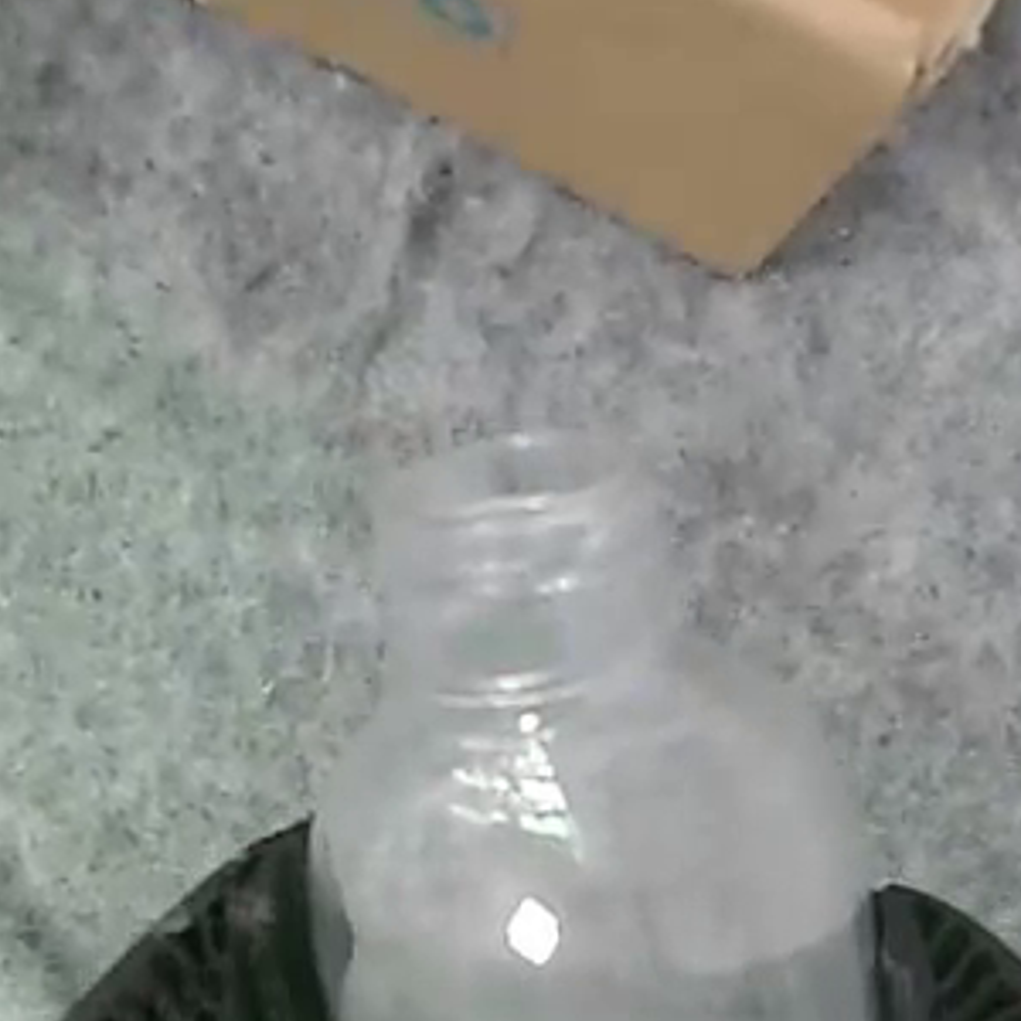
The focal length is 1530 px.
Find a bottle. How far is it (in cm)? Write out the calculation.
Location: (587, 862)
Opposite edges: (329, 978), (866, 943)
Size in pixels = sqrt((866 - 329)^2 + (978 - 943)^2) = 538 px
Actual size ≈ 4.6 cm
Distance from the camera = focal length * actual size / size in pixels = 1530 * 4.6 / 538 = 13.1 cm
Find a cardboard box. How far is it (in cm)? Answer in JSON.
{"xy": [685, 28], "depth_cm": 13.3}
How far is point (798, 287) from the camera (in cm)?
18.3
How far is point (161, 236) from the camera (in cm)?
17.0
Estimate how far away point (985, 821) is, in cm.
18.1
